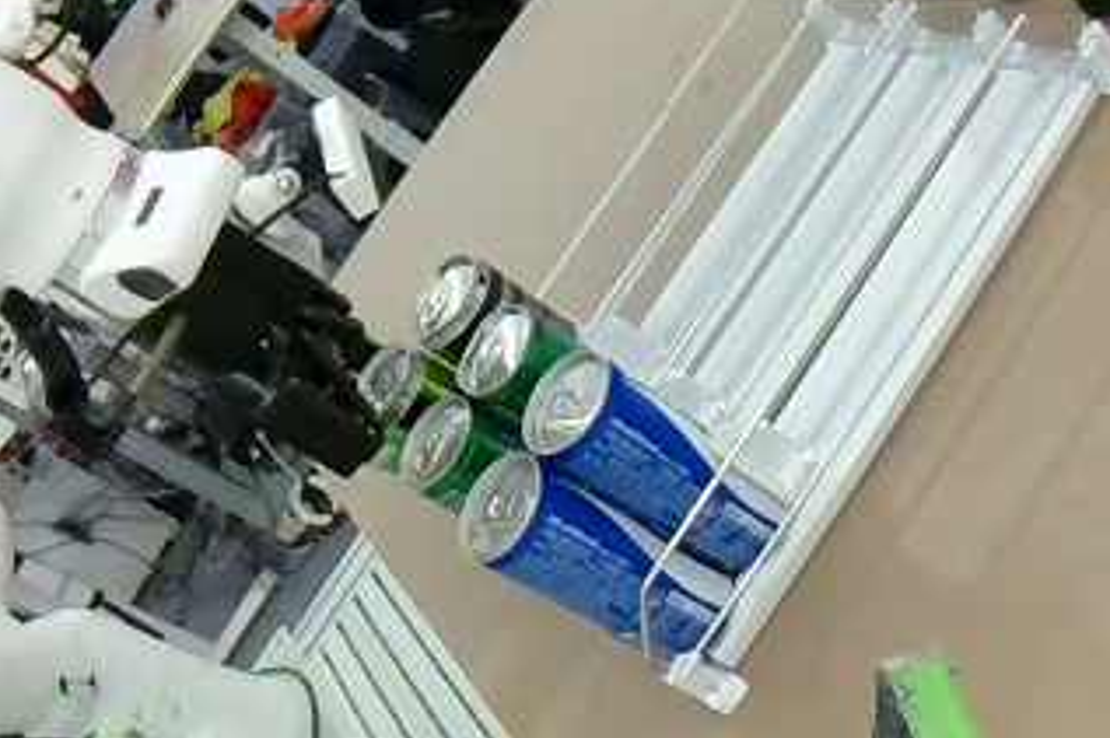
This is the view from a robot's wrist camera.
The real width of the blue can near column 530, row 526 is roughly 48mm.
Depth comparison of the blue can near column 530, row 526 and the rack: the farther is the rack.
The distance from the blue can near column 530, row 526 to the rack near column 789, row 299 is 235mm.
